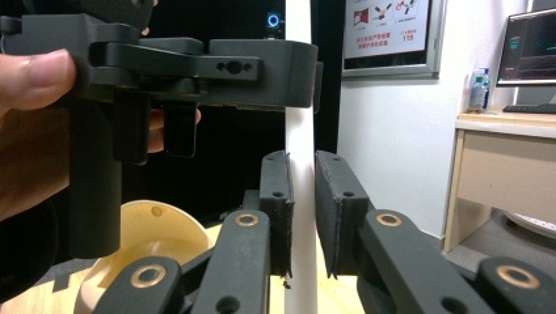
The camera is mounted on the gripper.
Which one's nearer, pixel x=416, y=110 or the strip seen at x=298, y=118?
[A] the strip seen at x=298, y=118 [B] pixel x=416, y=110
[A]

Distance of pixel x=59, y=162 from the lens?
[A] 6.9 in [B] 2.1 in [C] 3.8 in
[A]

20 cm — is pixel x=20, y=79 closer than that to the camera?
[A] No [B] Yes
[B]

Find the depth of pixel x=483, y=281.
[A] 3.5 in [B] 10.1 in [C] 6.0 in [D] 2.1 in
[D]

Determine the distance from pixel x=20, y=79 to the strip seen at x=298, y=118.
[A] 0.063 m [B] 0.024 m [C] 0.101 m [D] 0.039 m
[C]

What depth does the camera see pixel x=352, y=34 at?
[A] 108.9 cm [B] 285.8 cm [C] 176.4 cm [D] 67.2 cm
[C]

